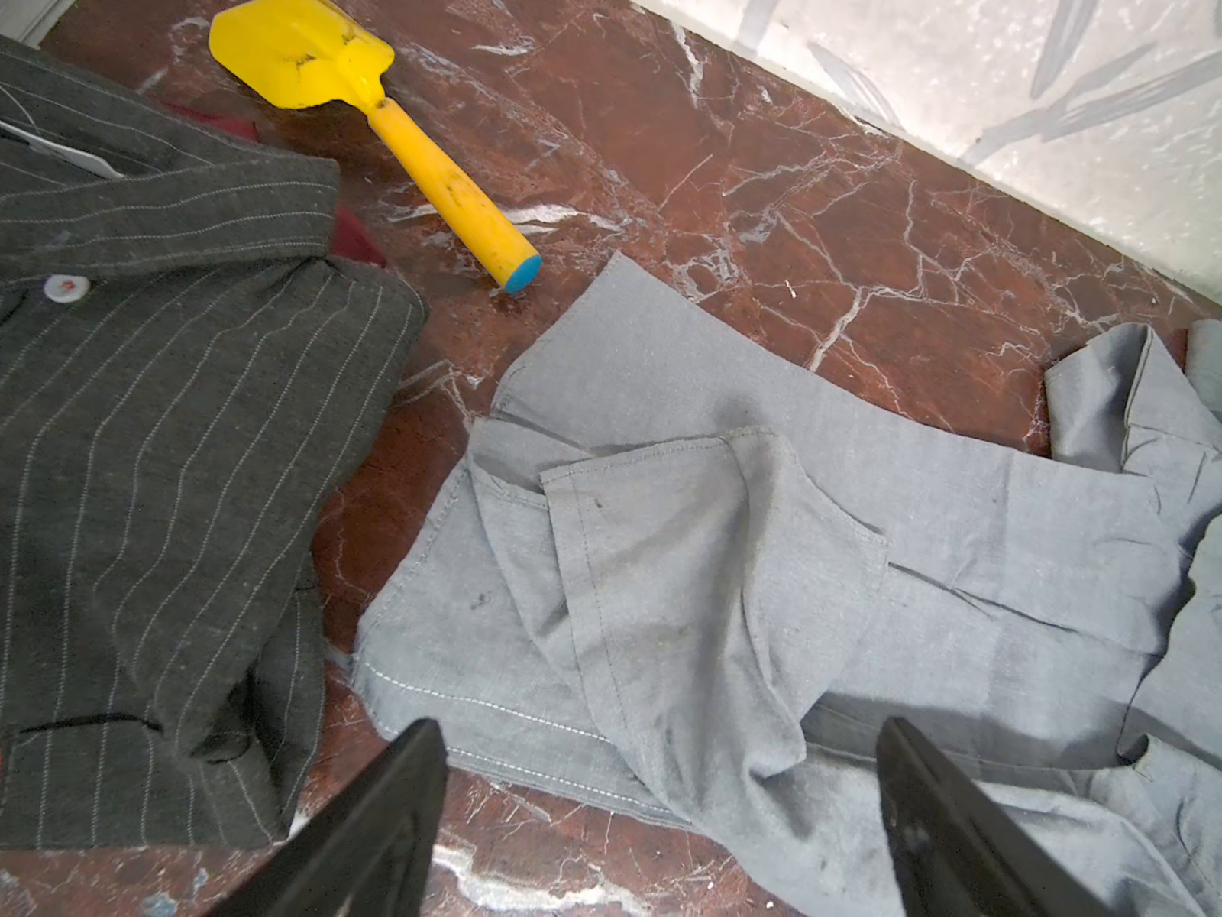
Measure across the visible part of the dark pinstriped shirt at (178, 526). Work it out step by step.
Real size ≈ 25.0 cm
Opposite edges: (178, 121), (178, 843)
Apparent size = 843 − 121 = 722 px
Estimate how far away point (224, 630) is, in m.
0.155
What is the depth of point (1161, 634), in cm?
32.8
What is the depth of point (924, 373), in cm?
34.1
